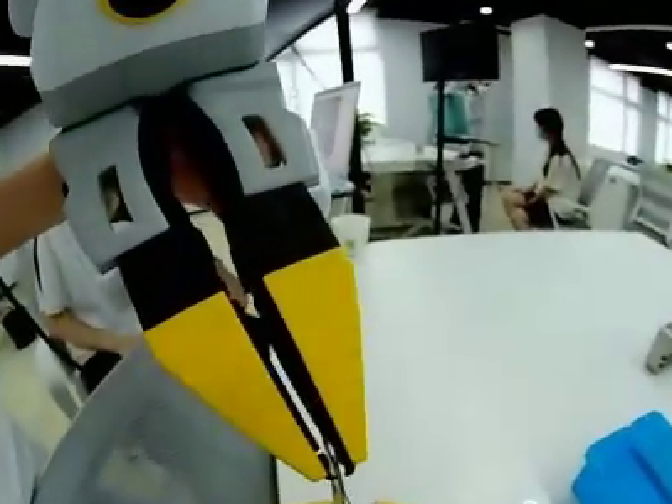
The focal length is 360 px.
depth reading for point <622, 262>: 0.6 meters
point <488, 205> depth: 3.4 meters
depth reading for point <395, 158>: 2.2 meters
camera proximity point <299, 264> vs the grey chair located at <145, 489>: point <299, 264>
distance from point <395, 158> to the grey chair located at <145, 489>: 2.2 meters
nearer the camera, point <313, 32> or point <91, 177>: point <91, 177>
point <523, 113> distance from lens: 3.7 meters
